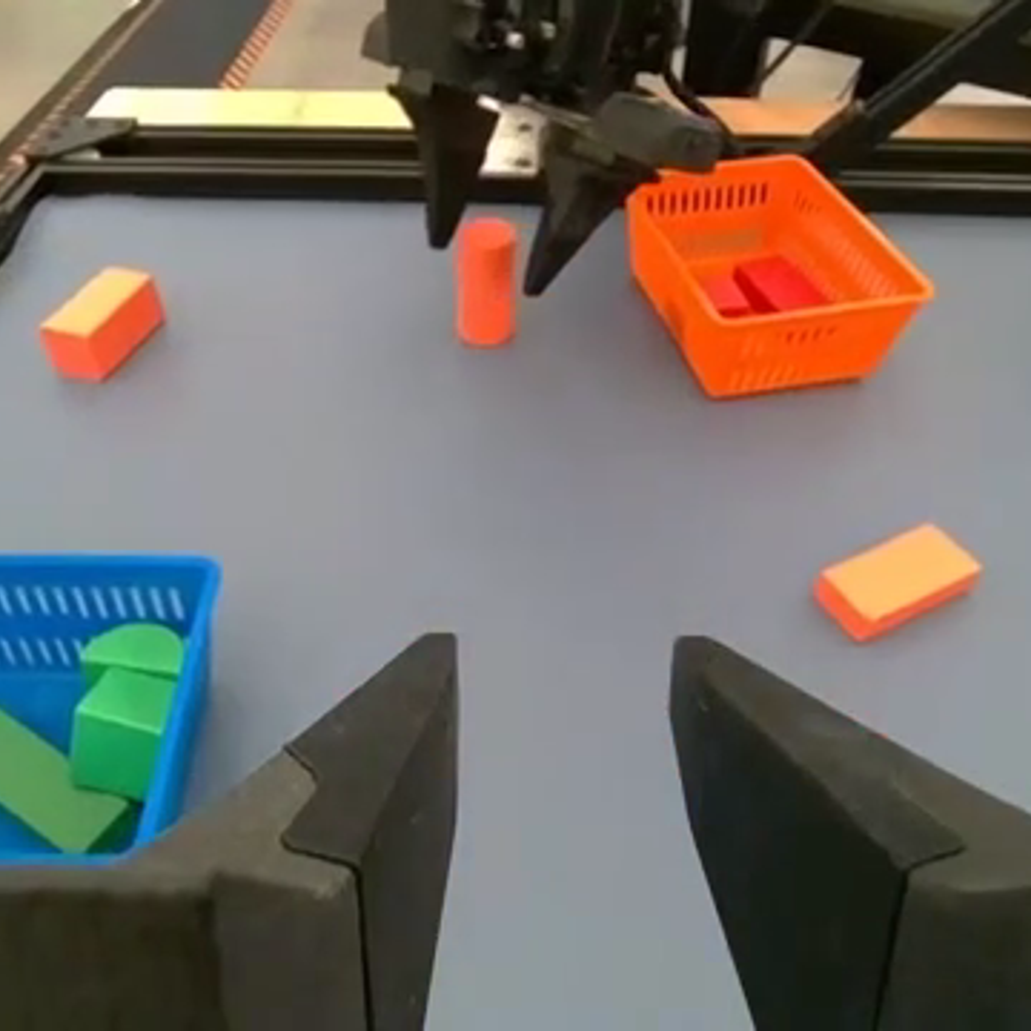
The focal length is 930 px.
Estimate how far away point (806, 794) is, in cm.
7.1
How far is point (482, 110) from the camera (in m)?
0.462
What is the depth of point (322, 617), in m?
0.380
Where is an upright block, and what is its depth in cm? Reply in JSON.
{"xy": [482, 282], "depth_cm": 48.2}
